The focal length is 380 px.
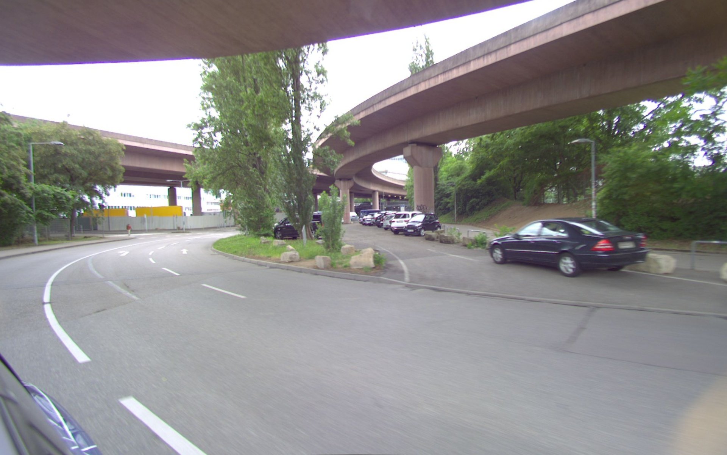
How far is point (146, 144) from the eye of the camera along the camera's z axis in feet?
194

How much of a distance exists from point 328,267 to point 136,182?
81126 millimetres

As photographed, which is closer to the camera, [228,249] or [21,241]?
[228,249]

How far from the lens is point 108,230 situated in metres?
67.3

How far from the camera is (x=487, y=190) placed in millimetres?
42528

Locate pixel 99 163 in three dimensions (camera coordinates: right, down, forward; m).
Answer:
(-28.22, -6.60, 41.27)

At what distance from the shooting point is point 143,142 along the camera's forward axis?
193 feet

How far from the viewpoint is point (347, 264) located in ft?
44.6

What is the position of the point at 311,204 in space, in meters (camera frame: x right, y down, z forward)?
(-2.67, -1.23, 21.77)

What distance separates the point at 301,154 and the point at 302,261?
23.9ft

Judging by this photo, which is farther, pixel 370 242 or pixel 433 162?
pixel 433 162

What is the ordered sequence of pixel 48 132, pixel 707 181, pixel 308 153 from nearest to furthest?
pixel 707 181
pixel 308 153
pixel 48 132

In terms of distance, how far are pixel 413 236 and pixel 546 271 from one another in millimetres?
16802

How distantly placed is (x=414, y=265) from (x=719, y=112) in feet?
34.6

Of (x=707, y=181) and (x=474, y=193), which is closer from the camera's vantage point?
(x=707, y=181)

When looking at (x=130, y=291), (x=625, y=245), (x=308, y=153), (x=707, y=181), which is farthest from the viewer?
(x=308, y=153)

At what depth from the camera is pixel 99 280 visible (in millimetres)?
11674

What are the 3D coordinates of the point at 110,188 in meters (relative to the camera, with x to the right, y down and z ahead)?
(-30.22, -4.50, 46.20)

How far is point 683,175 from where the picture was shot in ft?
45.6

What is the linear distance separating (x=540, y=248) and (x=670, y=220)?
8.76 metres

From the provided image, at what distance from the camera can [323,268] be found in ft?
44.0

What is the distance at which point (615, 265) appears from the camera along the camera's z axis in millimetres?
8873

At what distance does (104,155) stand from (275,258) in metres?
33.7
